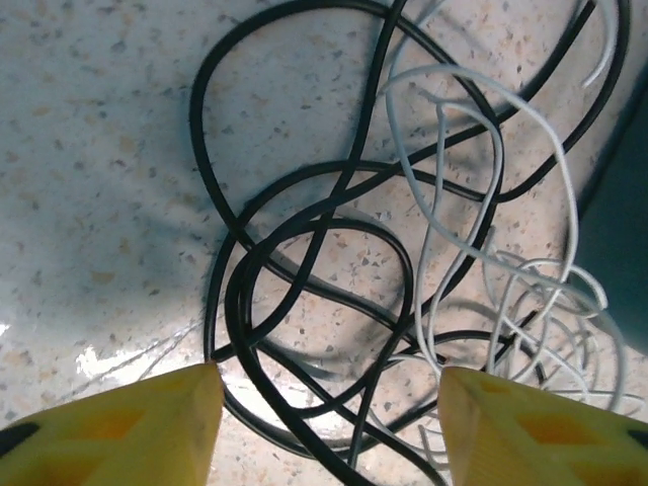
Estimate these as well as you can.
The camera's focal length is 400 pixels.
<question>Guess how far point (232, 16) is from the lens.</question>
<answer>about 97 mm</answer>
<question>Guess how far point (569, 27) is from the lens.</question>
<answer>about 135 mm</answer>
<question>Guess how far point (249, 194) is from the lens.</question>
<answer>about 111 mm</answer>
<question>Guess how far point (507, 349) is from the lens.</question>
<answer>about 164 mm</answer>
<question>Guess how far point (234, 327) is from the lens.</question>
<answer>about 111 mm</answer>
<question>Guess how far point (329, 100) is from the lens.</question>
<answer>about 112 mm</answer>
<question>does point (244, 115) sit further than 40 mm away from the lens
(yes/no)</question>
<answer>yes</answer>
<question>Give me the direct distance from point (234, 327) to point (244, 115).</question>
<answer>about 58 mm</answer>
